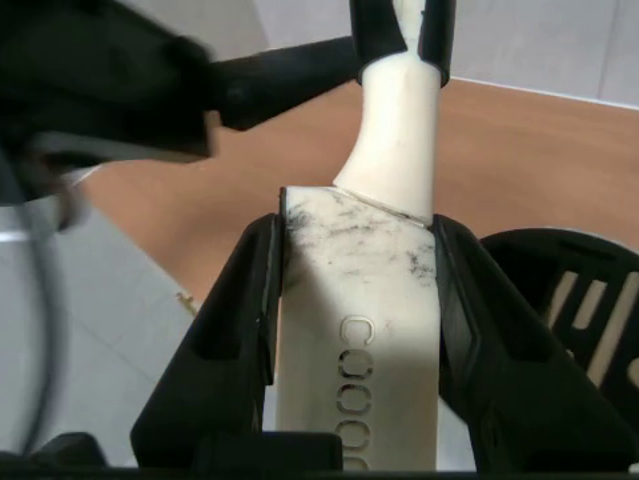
> how far away is the spot at (478, 23) from the camera in this shot
(Unit: millimeters)
The depth is 662 millimetres.
> What's the depth of the spot at (362, 28) in this frame (millimeters)?
The camera is 126 millimetres from the spot at (362, 28).
> The spot at (326, 230) or the spot at (598, 296): which one is nearer the camera?
That's the spot at (326, 230).
> From where the camera sits, does the spot at (550, 434) lie nearer than the spot at (585, 150)? Write 1 for yes and 0 for no.
1
> Say the depth of the spot at (131, 356). (Unit: millimeters)
Roughly 1189 millimetres.
> Let me check the distance from the spot at (585, 150) to the spot at (550, 434). (Unit: millimeters)
626 millimetres
